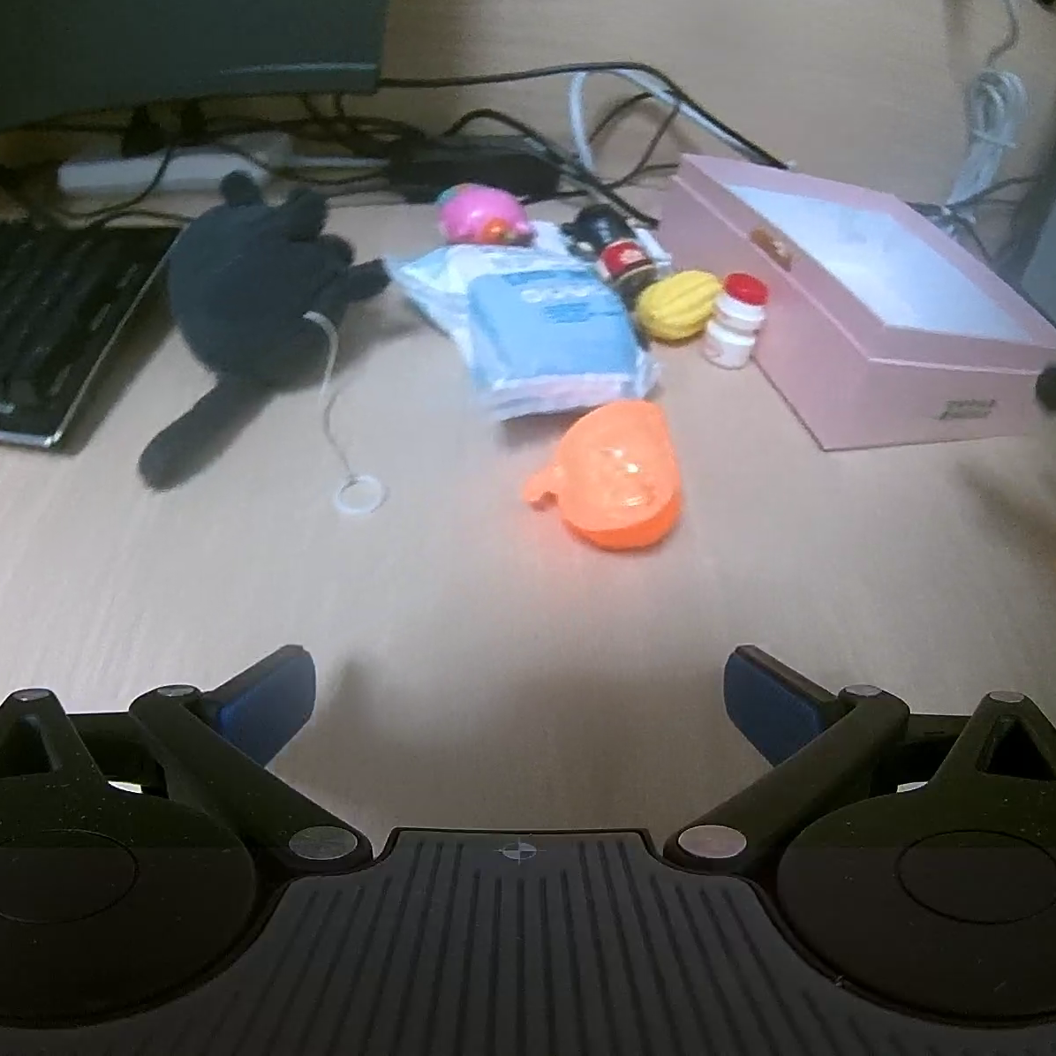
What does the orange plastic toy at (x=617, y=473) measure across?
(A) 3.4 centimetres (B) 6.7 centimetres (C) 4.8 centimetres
(C)
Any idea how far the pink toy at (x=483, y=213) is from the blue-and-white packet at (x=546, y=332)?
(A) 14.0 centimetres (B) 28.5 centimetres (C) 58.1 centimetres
(A)
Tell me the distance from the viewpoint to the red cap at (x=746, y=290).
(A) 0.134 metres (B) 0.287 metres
(B)
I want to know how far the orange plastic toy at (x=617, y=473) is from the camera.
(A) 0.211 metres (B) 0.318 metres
(A)
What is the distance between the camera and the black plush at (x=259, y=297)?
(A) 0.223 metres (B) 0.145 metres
(A)
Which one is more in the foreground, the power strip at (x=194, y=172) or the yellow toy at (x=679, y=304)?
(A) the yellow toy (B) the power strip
(A)
